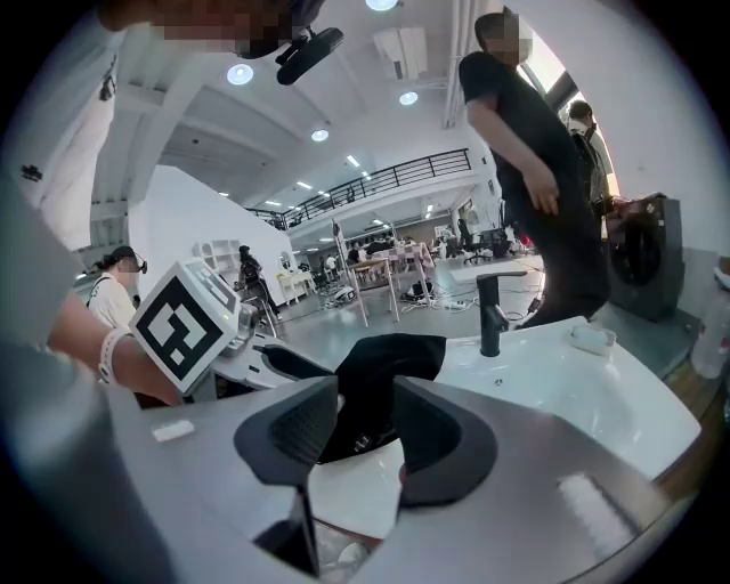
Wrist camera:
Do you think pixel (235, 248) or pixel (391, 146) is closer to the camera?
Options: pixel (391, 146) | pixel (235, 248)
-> pixel (235, 248)
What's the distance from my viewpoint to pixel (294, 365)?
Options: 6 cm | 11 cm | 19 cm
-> 19 cm
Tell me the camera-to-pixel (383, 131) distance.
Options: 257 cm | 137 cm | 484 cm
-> 484 cm
